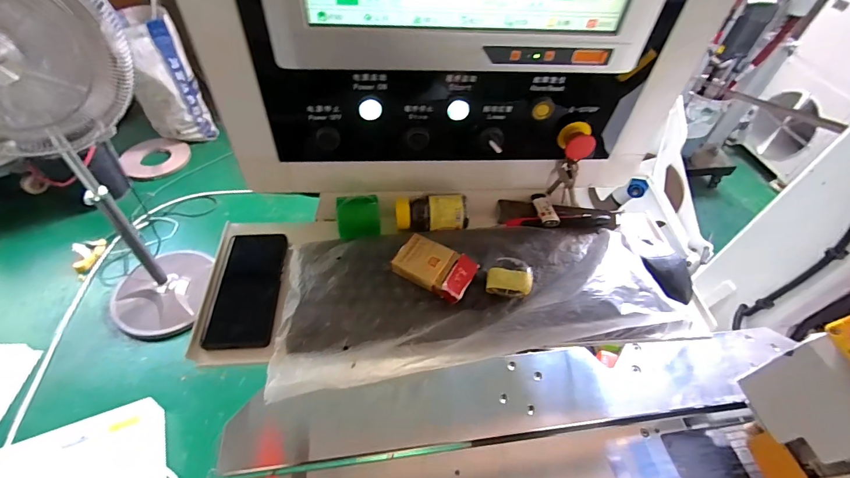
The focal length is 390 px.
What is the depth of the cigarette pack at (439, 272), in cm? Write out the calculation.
Opposite edges: (399, 248), (469, 284)
Real size across the view ≈ 9.8 cm
Apparent size = √((469 - 399)² + (284 - 248)²) = 79 px
Depth = focal length × real size / apparent size = 390 × 9.8 / 79 = 48.4 cm
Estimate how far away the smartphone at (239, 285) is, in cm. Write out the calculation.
Opposite edges: (257, 234), (234, 349)
Real size across the view ≈ 14.8 cm
Apparent size = √((257 - 234)² + (349 - 234)²) = 117 px
Depth = focal length × real size / apparent size = 390 × 14.8 / 117 = 49.3 cm
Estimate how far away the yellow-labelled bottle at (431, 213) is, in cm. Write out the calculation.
Opposite edges: (394, 215), (466, 210)
Real size across the view ≈ 10.1 cm
Apparent size = √((466 - 394)² + (215 - 210)²) = 72 px
Depth = focal length × real size / apparent size = 390 × 10.1 / 72 = 54.7 cm
